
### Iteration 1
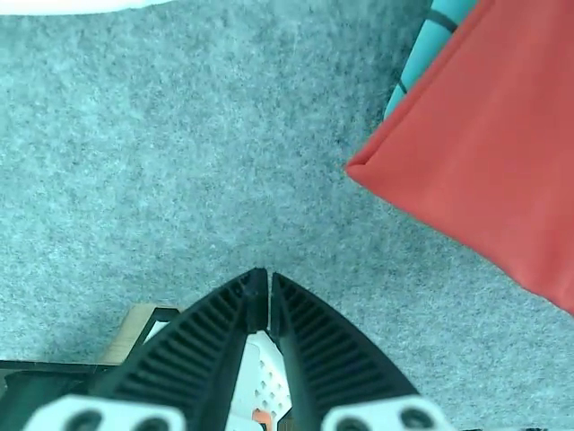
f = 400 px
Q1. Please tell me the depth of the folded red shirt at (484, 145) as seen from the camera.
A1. around 5.7 inches


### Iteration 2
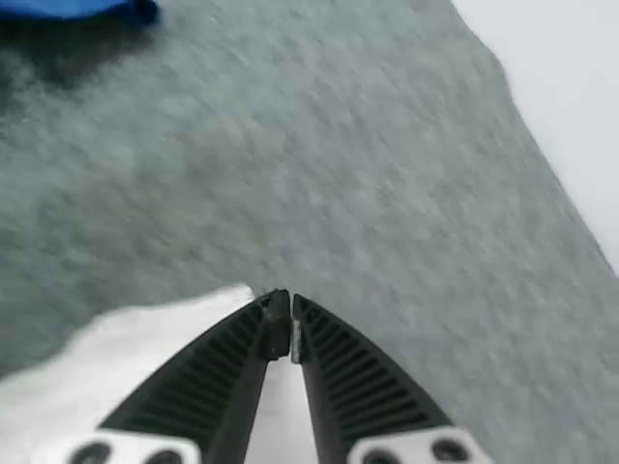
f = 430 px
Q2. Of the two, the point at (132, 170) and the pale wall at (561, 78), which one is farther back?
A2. the pale wall at (561, 78)

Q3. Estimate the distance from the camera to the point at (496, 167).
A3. around 10.4 inches

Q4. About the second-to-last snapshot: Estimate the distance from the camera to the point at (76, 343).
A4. around 10.2 inches

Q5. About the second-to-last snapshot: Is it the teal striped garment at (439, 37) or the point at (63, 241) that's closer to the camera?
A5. the teal striped garment at (439, 37)

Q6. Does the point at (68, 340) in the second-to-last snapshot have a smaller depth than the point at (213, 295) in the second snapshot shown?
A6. no

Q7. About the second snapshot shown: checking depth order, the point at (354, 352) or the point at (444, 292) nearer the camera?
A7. the point at (354, 352)

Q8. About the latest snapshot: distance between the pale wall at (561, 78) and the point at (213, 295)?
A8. around 10.4 inches

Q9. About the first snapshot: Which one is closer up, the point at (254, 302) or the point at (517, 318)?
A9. the point at (254, 302)

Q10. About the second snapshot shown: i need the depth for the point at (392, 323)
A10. around 7.9 inches

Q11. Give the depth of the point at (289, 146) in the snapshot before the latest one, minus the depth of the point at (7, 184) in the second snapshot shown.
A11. 1.6 inches

